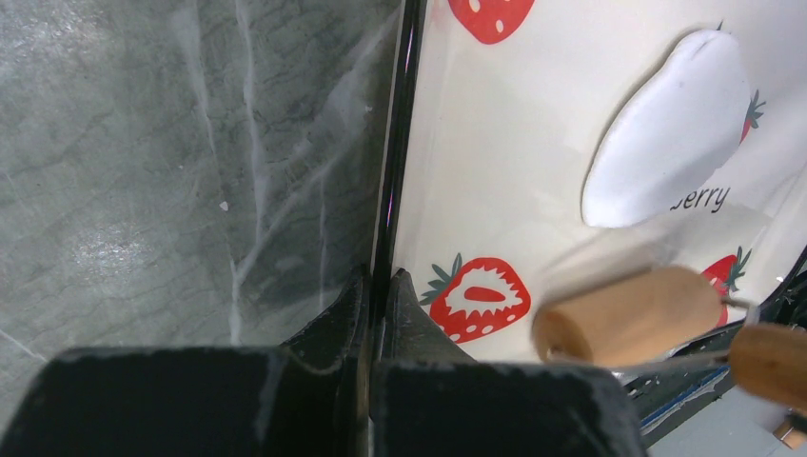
Based on the image, should the gripper go left or right to approach the wooden roller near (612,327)?
A: left B: right
-> B
Which way must the wooden roller move to reach the round wooden handle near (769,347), left or right?
A: right B: left
-> A
